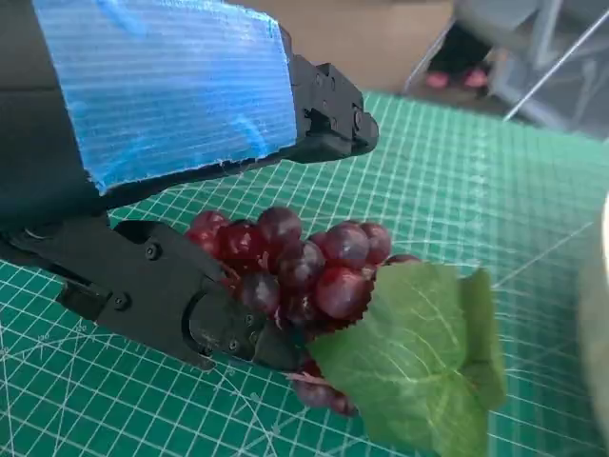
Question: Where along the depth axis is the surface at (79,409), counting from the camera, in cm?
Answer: 16.5 cm

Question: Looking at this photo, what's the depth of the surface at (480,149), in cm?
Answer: 31.6 cm

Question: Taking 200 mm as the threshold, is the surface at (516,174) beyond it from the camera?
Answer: yes

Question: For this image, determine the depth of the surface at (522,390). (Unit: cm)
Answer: 18.1 cm

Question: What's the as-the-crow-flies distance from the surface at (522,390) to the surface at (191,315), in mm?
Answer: 172 mm

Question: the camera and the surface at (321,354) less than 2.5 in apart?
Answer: no

